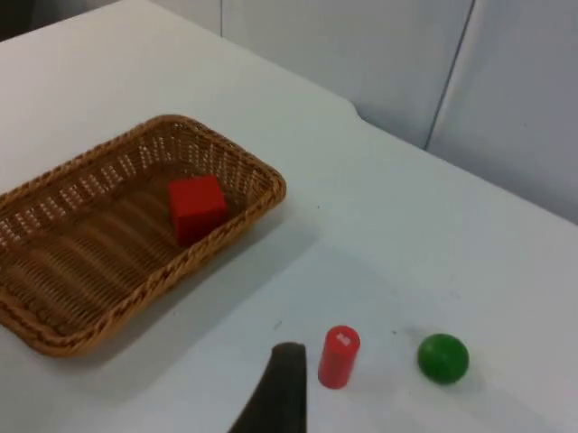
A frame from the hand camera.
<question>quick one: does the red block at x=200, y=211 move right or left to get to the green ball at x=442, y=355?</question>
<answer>right</answer>
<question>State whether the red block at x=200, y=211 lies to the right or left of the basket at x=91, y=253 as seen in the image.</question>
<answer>right</answer>
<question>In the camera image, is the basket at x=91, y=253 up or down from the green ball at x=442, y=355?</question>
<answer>up</answer>
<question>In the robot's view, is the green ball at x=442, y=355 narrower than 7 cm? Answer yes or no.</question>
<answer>yes</answer>
